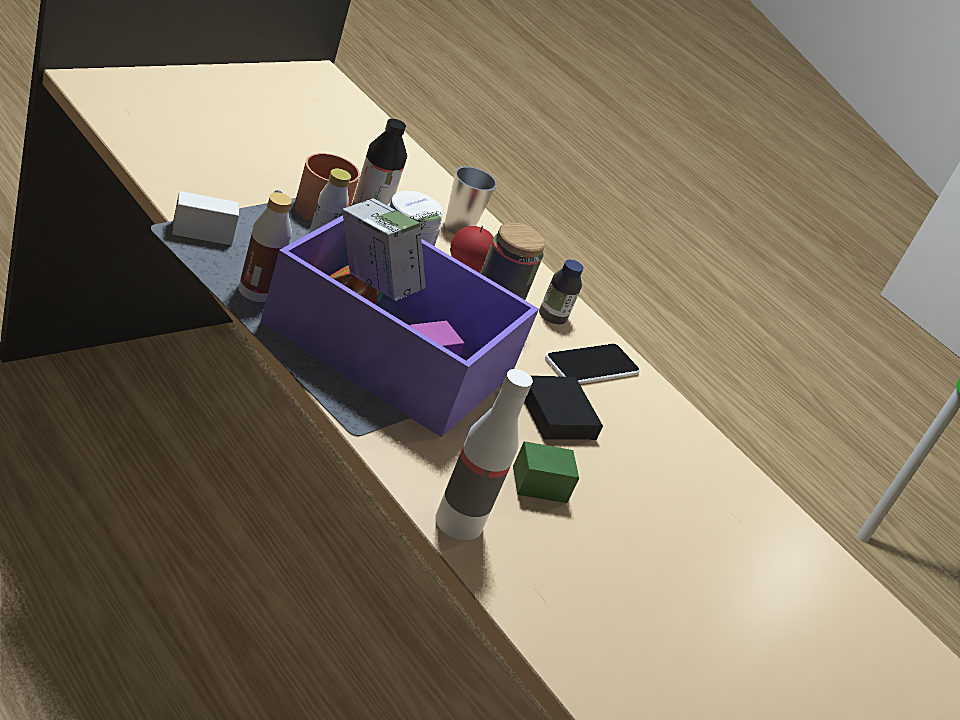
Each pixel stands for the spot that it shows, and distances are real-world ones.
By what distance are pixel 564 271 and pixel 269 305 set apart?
464 mm

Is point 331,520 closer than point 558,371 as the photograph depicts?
No

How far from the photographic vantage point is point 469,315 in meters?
1.826

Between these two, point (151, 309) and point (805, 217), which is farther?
point (805, 217)

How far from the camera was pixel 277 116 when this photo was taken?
223.3 cm

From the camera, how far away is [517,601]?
1.497 meters

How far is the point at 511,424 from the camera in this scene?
1463mm

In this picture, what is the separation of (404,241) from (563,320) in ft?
1.288

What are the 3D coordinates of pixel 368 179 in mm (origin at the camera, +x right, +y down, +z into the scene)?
(-174, -281, 2019)

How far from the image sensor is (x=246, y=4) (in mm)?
2272

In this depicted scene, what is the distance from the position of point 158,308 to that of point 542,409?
1143mm

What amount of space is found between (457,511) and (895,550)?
5.450 feet

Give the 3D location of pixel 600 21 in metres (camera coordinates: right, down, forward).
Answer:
(0.459, -1.289, 4.935)

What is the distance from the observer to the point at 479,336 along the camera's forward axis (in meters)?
1.832

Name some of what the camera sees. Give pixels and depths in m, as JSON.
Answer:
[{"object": "bottle", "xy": [484, 462], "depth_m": 1.477}, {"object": "block", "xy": [205, 218], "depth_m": 1.846}]

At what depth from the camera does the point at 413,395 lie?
5.510ft

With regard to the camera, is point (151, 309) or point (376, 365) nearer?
point (376, 365)

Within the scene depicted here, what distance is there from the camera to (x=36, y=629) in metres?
2.016
